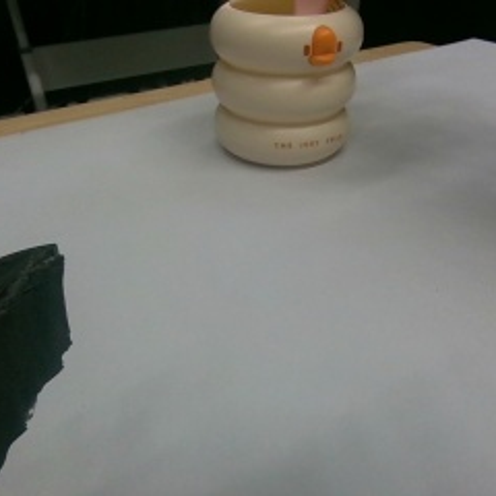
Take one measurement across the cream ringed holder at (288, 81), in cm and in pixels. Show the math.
Real size ≈ 9.5 cm
Opposite edges: (213, 83), (354, 83)
Size in the image = 354 - 213 = 141 px
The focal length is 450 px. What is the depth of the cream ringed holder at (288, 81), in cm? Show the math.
Depth = focal length * real size / size in the image = 450 * 9.5 / 141 = 30.3 cm
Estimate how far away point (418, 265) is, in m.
0.237
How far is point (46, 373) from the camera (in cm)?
8.0
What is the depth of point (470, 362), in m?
0.187
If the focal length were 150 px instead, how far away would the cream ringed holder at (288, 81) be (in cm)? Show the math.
Depth = focal length * real size / size in the image = 150 * 9.5 / 141 = 10.1 cm
